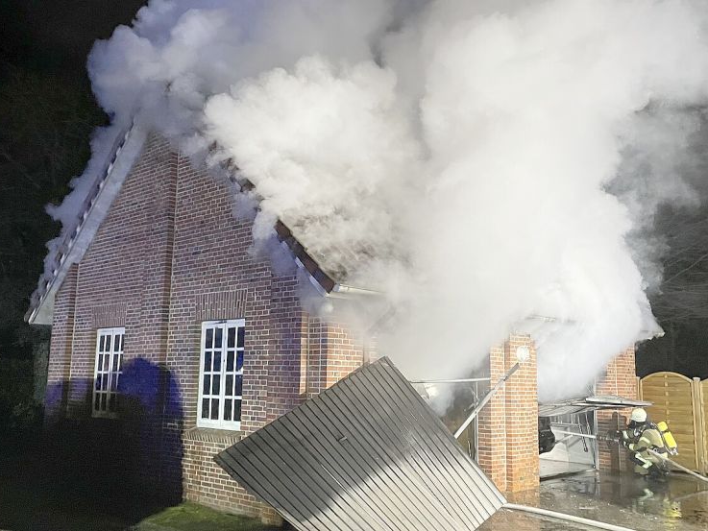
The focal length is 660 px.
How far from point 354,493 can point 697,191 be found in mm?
14914

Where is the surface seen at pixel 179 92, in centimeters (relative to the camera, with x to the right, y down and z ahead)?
(-244, -241, 925)

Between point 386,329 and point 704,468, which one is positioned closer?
point 386,329

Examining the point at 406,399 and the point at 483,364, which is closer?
the point at 406,399

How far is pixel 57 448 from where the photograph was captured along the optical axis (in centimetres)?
1060

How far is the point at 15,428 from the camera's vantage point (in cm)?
1504

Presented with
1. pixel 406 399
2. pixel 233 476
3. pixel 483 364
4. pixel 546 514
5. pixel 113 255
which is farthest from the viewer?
pixel 113 255

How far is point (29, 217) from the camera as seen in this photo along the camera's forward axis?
22336 millimetres

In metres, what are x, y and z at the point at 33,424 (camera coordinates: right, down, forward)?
(-7.39, 3.67, 15.32)

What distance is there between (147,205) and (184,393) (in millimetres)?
2999

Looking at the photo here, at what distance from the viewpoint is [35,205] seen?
22143mm

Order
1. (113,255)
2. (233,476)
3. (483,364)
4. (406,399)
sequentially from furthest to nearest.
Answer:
(113,255), (483,364), (406,399), (233,476)

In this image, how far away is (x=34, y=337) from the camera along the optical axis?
798 inches

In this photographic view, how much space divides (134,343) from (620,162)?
862 cm

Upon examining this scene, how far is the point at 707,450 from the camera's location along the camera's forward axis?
419 inches

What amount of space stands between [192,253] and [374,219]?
8.44 ft

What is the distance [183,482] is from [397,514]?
3981mm

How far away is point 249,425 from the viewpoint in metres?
7.73

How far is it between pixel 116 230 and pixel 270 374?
4393mm

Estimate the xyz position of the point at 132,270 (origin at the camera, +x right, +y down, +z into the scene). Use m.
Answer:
(-3.33, 0.07, 9.95)

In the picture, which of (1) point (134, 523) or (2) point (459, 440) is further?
(2) point (459, 440)

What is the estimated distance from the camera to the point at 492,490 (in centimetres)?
588

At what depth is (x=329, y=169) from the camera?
353 inches
